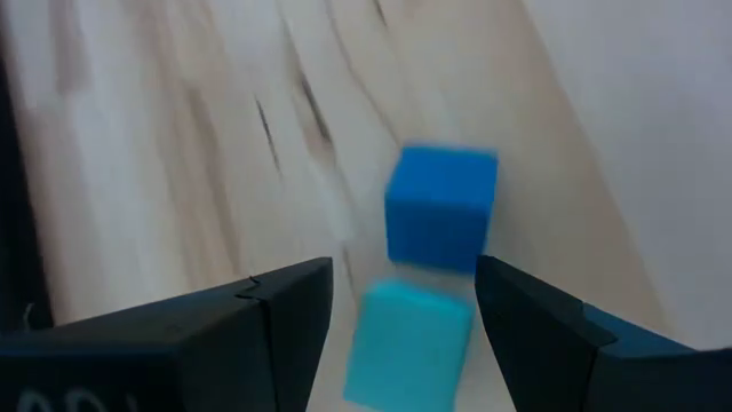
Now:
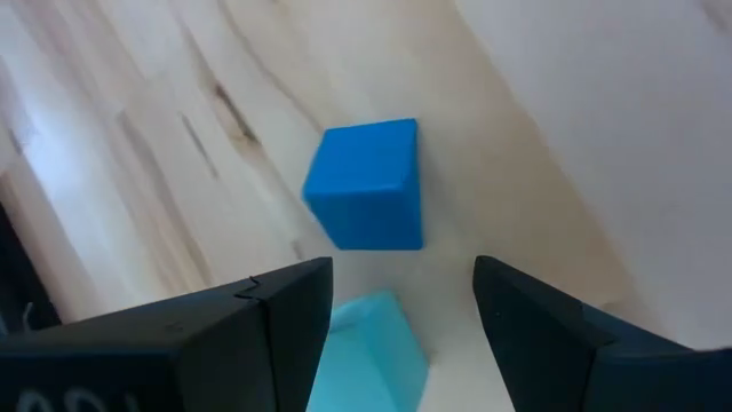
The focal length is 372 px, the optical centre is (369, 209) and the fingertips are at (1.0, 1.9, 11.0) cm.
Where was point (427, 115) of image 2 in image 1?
[508, 155]
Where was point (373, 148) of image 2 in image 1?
[459, 168]
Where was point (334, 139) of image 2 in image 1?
[416, 155]
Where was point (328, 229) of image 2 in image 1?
[390, 236]
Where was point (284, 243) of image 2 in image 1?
[333, 242]
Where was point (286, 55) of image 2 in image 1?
[382, 71]
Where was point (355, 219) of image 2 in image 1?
[420, 231]
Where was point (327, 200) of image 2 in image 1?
[402, 208]
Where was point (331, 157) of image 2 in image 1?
[413, 170]
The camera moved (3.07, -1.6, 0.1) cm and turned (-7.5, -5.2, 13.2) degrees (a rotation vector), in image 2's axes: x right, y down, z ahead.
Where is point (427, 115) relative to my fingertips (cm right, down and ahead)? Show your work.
In image 1: (508, 155)
Lens distortion: small
Corrected for the turn = (508, 155) rotated by (7.5, 5.2, -13.2) degrees = (530, 64)
Shift in x = 530 − 427 = 103 px
Pixels from centre = 530 − 369 = 161 px
Depth = (focal length × move right − pixels from centre × move ahead) ÷ shift = (372 × 3.07 − 161 × 0.1) ÷ 103 = (1142.04 − 16.1) ÷ 103 = 1125.94 ÷ 103 = 10.9 cm
Right of the camera = (x − centre x) × depth ÷ focal length = (427 − 369) × 10.9 ÷ 372 = 1.7 cm
Down from the camera = (y − centre y) × depth ÷ focal length = (115 − 209) × 10.9 ÷ 372 = -2.8 cm
From the fingertips = (right, down, depth) − fingertips = (1.7, -2.8, 10.9) − (1.0, 1.9, 11.0) = (0.7, -4.7, -0.1) cm
Between the fingers? no
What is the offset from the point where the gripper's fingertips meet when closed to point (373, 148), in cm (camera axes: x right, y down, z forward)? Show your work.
In image 1: (459, 168)
Lens distortion: small
Corrected for the turn = (459, 168) rotated by (7.5, 5.2, -13.2) degrees = (480, 92)
Shift in x = 480 − 373 = 107 px
Pixels from centre = 480 − 369 = 111 px
Depth = (focal length × move right − pixels from centre × move ahead) ÷ shift = (372 × 3.07 − 111 × 0.1) ÷ 107 = (1142.04 − 11.1) ÷ 107 = 1130.94 ÷ 107 = 10.6 cm
Right of the camera = (x − centre x) × depth ÷ focal length = (373 − 369) × 10.6 ÷ 372 = 0.1 cm
Down from the camera = (y − centre y) × depth ÷ focal length = (148 − 209) × 10.6 ÷ 372 = -1.7 cm
From the fingertips = (right, down, depth) − fingertips = (0.1, -1.7, 10.6) − (1.0, 1.9, 11.0) = (-0.9, -3.6, -0.4) cm
Between the fingers? no
